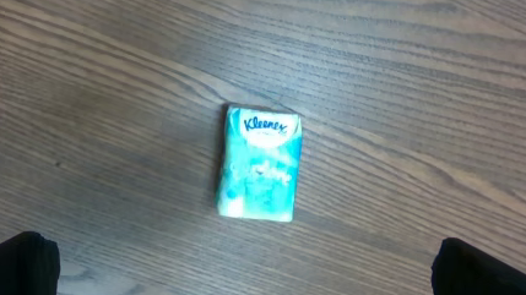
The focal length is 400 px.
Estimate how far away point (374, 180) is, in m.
0.310
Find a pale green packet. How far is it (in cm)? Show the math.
Pixel: (258, 186)
Edge pixels: (254, 218), (266, 111)
Span in pixels = √((266 - 254)² + (218 - 111)²) = 108 px
Real span ≈ 7.3 cm
Distance from the camera = focal length · real span / span in pixels = 400 · 7.3 / 108 = 27.0 cm
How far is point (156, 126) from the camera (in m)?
0.287
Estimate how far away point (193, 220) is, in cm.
29.4
